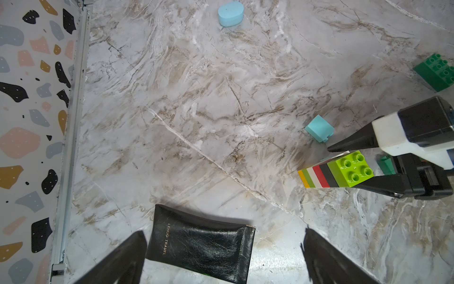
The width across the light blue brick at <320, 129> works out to 1.7 inches.
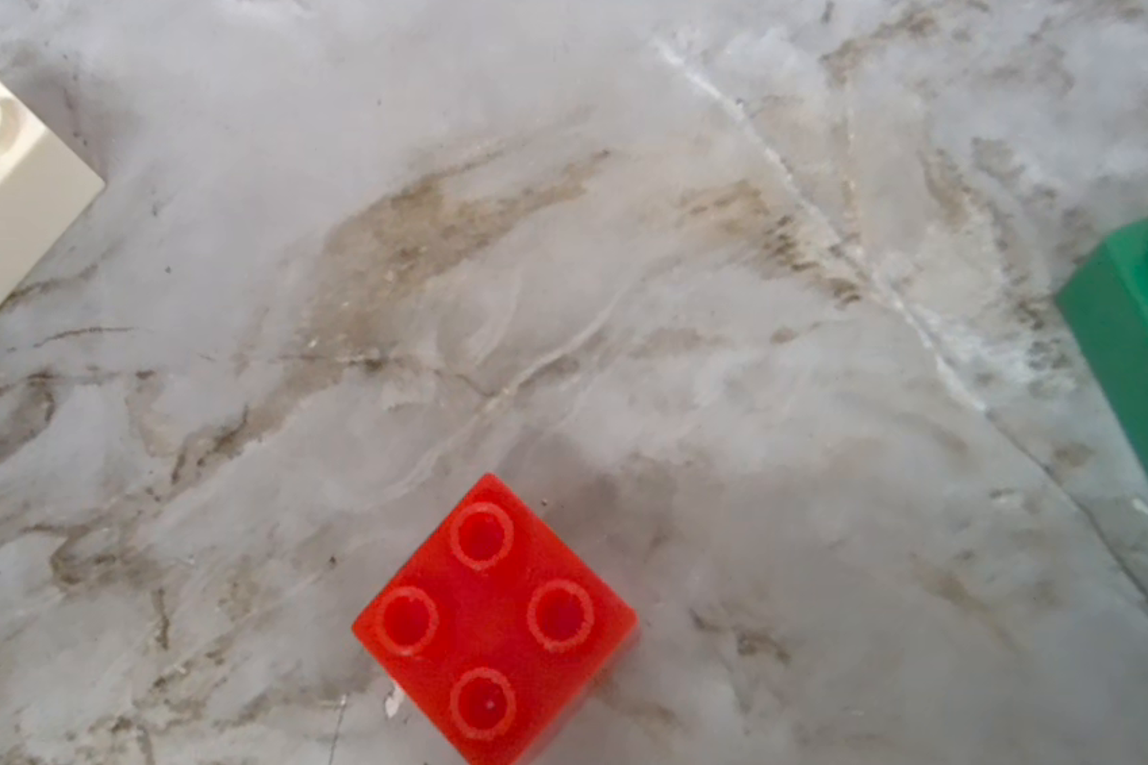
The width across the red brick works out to 1.3 inches.
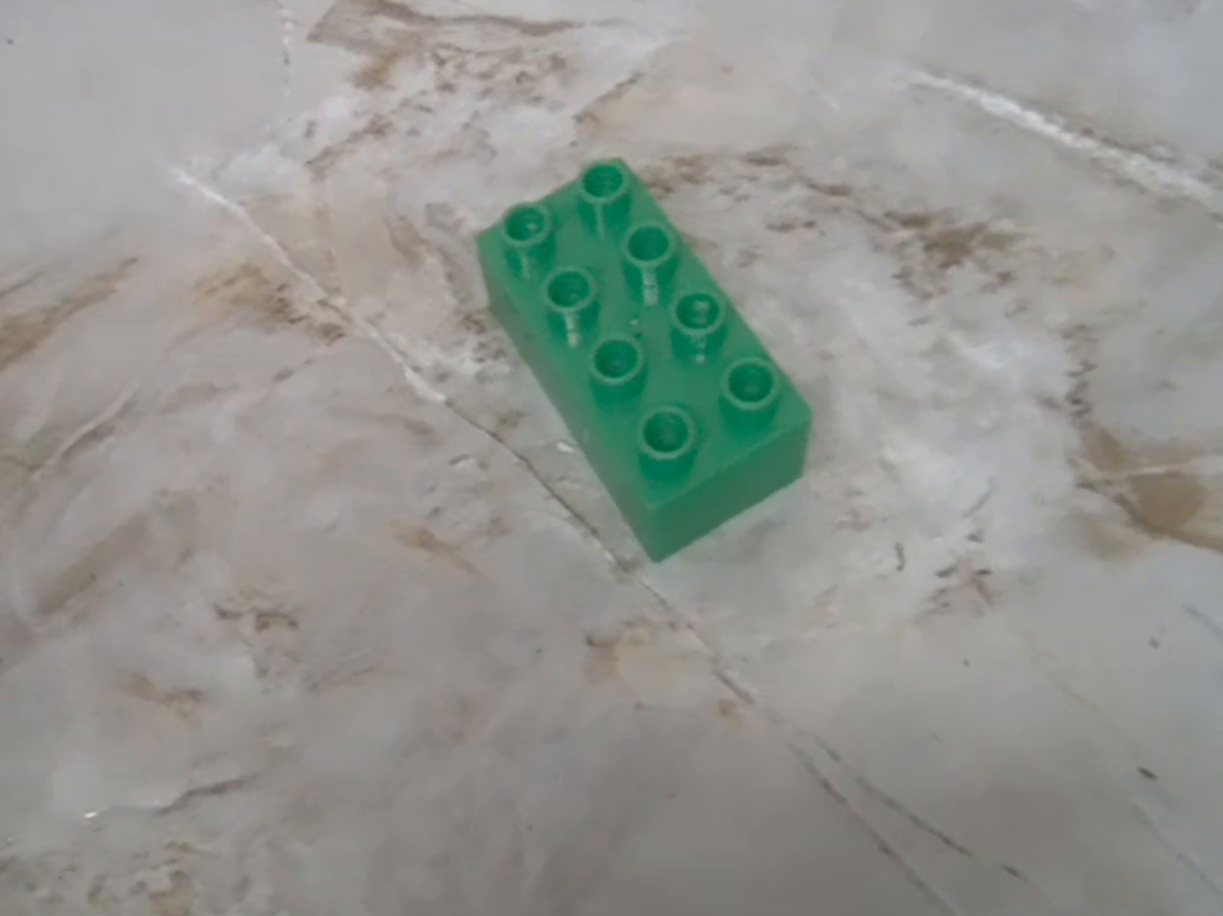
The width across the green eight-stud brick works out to 1.3 inches.
